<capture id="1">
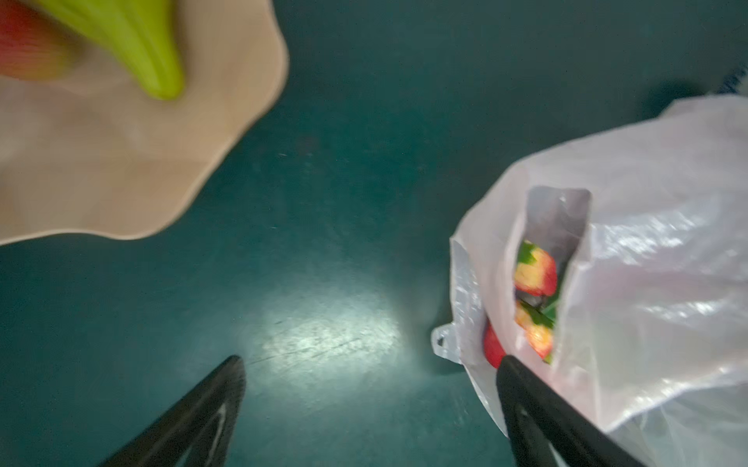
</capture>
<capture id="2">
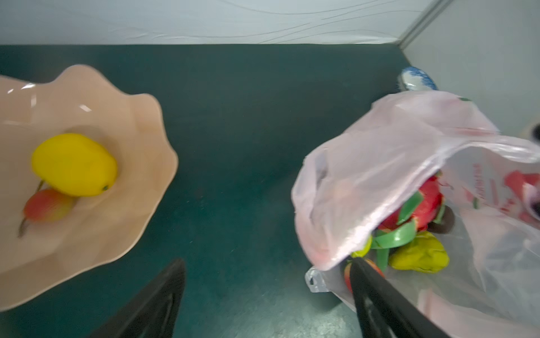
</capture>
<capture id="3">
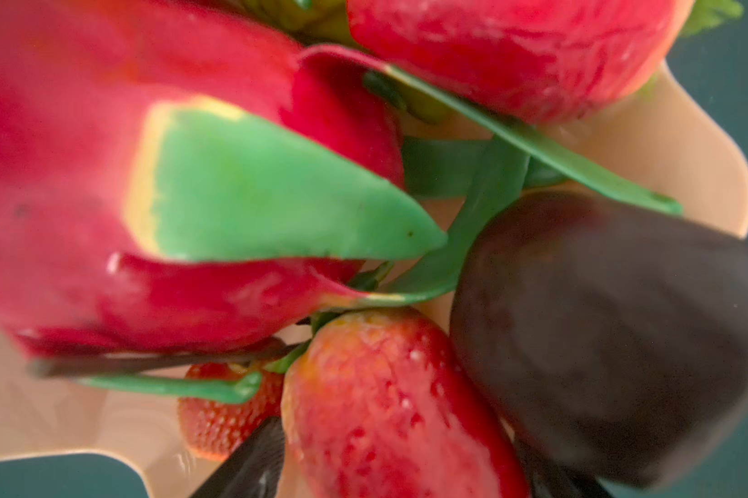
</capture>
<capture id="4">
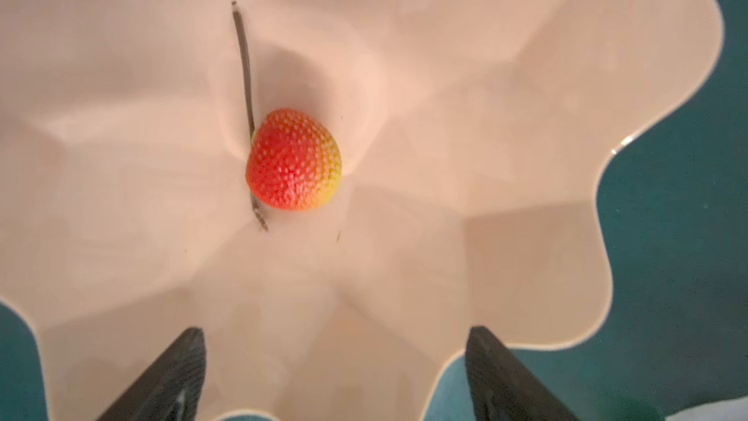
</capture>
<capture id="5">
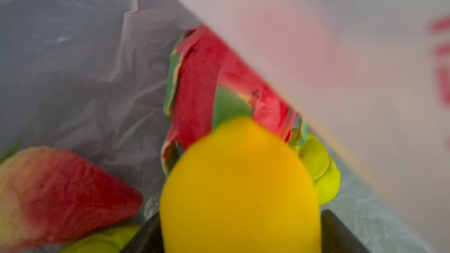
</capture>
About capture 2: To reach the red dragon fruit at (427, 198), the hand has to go right.
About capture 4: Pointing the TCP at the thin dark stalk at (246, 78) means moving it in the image up.
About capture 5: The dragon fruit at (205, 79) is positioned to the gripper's left.
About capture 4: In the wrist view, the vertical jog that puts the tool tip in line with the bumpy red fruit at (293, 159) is 2.8cm up.
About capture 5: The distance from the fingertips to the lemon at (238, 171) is 3.5cm.
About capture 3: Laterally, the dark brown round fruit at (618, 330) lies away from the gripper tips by 3.9cm right.
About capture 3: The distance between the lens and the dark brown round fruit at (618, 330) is 5.3cm.
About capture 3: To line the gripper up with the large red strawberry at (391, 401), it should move 0.1cm left and 2.6cm up.
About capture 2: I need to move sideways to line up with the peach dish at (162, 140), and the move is 14.3cm left.
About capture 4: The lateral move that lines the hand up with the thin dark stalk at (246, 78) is 3.8cm left.
